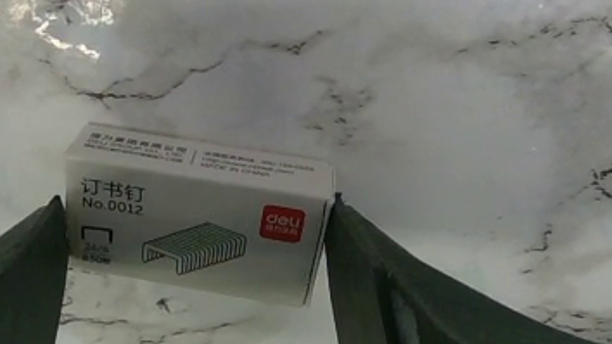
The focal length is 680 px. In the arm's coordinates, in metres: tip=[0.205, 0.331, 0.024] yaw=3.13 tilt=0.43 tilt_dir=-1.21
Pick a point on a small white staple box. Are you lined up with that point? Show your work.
Small white staple box: at (203, 216)
Spot straight below the gripper: (196, 224)
Gap right in the image ≈ 0.003 m
Gap up in the image ≈ 0.008 m
Image right, in the arm's axes = (cos(yaw), sin(yaw)) = (cos(3.13), sin(3.13)) = (-1.000, 0.012)
Image up, in the arm's axes = (-sin(yaw), cos(yaw)) = (-0.012, -1.000)
Move = gap right * image right + gap up * image up = 0.003 * (-1.000, 0.012) + 0.008 * (-0.012, -1.000) = (-0.003, -0.008) m
New position = tip + move = (0.205, 0.331) + (-0.003, -0.008) = (0.202, 0.323) m
Distance to move = sqrt((-0.003)^2 + (-0.008)^2) = 0.009 m
Lined up (within 0.02 m)? 0.009 < 0.02, so yes
